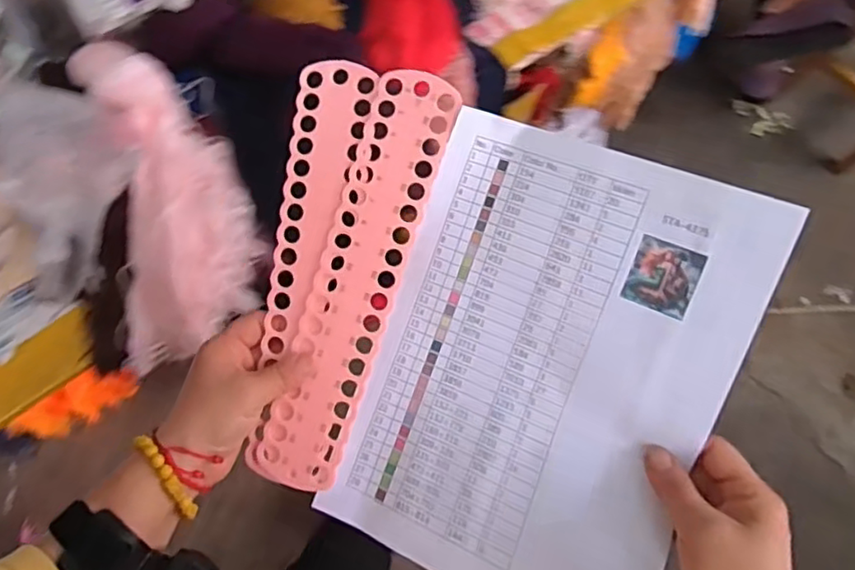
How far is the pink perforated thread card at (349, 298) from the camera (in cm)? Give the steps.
Edges: (397, 71), (261, 477)
Actual span ≈ 29.3 cm
Span in the image = √((397 − 261)² + (477 − 71)²) = 428 px
Focal length ≈ 620 px
Depth = focal length × actual span / span in the image = 620 × 29.3 / 428 = 42.4 cm
